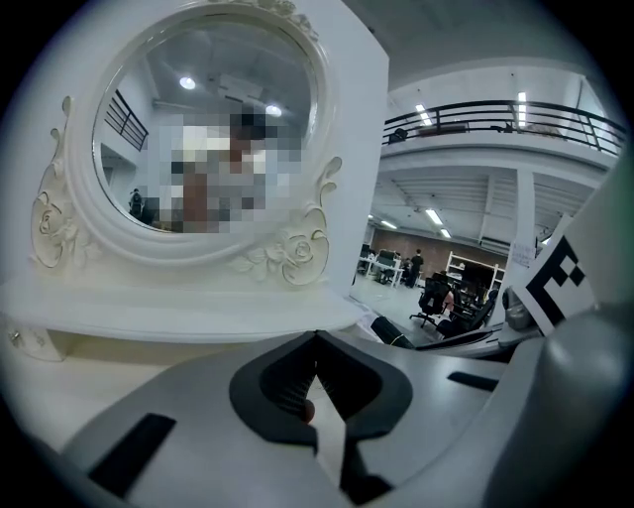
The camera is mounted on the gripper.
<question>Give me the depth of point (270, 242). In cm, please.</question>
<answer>28.3</answer>
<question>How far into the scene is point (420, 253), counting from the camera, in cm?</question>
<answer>434.7</answer>
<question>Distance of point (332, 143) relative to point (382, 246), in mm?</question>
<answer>5235</answer>
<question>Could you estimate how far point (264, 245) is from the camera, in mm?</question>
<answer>278</answer>
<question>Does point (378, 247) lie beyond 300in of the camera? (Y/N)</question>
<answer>N.</answer>
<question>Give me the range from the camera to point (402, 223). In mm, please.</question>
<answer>4327</answer>
